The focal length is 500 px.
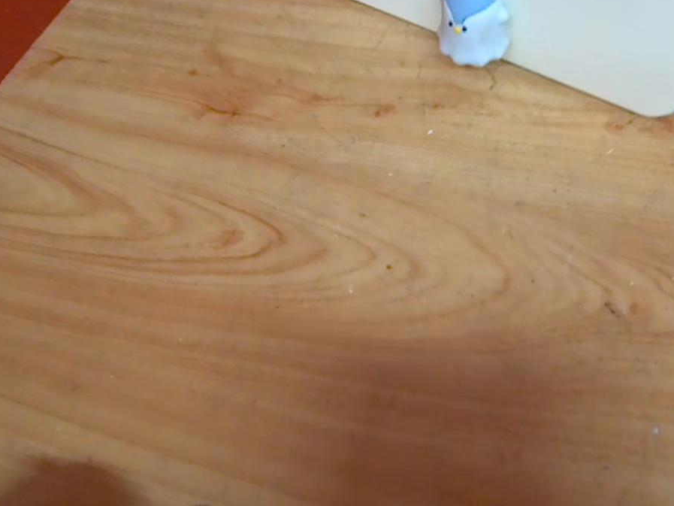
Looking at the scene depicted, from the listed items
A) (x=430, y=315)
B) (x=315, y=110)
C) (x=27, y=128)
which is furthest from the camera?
(x=27, y=128)

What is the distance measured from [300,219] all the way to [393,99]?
0.210 feet

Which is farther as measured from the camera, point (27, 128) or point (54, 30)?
point (54, 30)

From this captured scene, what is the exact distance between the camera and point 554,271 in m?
0.165

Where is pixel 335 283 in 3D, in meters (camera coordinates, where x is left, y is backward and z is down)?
(-0.001, -0.185, 0.010)

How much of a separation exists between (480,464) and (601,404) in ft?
0.136

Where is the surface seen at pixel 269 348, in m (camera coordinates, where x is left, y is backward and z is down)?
(0.020, -0.181, 0.030)

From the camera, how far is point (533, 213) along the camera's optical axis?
0.176 m

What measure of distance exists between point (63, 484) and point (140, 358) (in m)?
0.039

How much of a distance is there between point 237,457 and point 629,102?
18.4cm

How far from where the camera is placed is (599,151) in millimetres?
180

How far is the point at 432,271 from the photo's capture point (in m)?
0.177

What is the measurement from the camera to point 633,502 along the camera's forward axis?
0.129 m

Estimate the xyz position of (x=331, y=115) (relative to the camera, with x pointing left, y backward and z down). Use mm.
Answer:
(0, -221, -55)

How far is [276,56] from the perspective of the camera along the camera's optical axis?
0.245 metres

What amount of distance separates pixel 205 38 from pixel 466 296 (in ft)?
0.578

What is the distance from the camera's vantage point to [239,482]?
164 mm

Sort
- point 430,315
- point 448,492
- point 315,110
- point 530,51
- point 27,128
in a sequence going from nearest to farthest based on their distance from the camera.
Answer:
1. point 448,492
2. point 430,315
3. point 530,51
4. point 315,110
5. point 27,128

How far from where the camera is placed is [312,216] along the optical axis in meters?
0.200

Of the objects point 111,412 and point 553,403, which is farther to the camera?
point 111,412

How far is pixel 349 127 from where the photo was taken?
0.216 meters

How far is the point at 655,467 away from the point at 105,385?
17.7 cm

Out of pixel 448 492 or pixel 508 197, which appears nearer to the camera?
pixel 448 492
